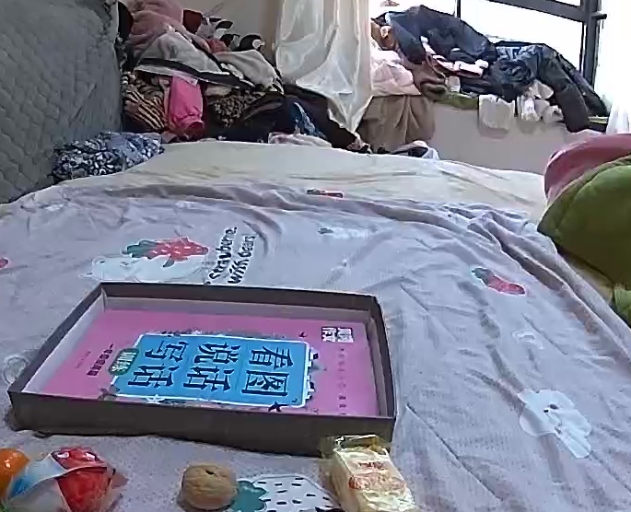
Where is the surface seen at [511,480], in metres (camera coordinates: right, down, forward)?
(0.141, 0.151, 0.359)

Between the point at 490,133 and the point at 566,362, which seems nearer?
the point at 566,362

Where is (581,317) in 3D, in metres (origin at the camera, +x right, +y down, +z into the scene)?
(0.323, 0.059, 0.632)

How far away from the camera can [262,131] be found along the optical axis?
2.104 metres

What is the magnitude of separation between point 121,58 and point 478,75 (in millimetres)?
1851

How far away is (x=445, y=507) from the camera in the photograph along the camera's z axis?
1.084 ft

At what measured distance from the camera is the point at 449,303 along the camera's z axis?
0.660 metres

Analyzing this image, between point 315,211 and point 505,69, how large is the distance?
2350 millimetres

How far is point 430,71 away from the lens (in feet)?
9.463

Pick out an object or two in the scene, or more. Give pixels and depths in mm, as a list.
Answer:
- box [202,427]: 386 mm

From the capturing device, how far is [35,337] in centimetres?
52.1

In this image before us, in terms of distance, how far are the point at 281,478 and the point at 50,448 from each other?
0.175m

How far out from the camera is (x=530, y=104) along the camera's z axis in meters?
2.780

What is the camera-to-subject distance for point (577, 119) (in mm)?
2771

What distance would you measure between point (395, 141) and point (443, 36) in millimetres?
833

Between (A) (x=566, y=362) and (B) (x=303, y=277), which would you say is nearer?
(A) (x=566, y=362)

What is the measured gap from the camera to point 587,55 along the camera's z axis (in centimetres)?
326.2

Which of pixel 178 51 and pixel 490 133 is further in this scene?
pixel 490 133
